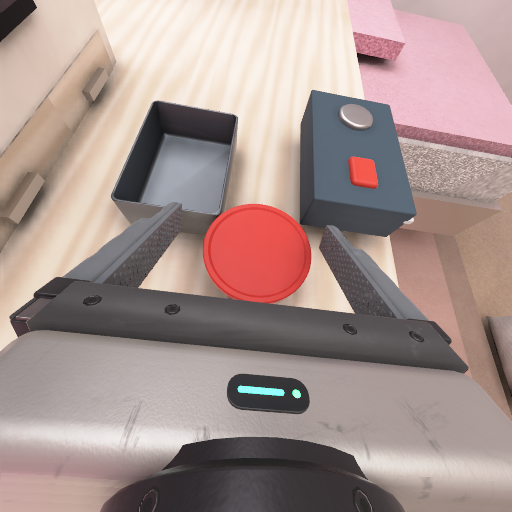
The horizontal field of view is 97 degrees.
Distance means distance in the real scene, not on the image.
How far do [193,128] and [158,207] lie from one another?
0.523ft

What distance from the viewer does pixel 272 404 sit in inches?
1.95

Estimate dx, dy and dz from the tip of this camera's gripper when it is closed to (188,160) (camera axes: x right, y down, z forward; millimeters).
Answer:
(-92, -106, 108)

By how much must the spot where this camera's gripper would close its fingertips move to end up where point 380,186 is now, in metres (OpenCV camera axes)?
(0.135, -0.047, 0.034)

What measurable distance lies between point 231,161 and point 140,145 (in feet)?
0.35

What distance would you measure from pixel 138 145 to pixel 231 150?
10.7 centimetres

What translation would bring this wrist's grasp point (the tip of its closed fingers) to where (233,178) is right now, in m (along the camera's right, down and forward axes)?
(-0.030, -0.082, 0.109)

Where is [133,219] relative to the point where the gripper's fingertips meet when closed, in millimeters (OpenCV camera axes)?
(-134, -14, 44)

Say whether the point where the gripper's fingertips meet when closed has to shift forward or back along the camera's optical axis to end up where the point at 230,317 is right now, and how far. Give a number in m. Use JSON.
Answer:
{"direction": "back", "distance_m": 0.135}

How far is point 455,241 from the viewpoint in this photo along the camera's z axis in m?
1.34

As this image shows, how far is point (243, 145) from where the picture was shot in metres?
0.34

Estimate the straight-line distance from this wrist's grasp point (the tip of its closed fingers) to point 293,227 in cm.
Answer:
4.7

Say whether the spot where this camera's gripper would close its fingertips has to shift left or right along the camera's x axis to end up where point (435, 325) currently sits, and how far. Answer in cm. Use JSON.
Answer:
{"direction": "right", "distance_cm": 8.1}

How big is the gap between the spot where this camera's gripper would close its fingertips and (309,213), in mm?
74

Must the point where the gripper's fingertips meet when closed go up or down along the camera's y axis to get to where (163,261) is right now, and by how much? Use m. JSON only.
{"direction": "down", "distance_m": 0.033}

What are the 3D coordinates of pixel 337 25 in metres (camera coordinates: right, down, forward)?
(0.197, -0.558, 0.546)

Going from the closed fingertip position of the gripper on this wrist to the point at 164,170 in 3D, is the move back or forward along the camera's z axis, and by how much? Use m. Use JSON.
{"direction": "forward", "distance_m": 0.096}

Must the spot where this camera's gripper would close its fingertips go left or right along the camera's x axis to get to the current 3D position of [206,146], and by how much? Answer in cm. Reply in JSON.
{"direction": "left", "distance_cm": 7.0}

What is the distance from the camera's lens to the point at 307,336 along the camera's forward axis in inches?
2.76

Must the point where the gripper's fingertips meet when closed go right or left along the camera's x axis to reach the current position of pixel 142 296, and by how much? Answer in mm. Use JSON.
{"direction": "left", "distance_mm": 35}
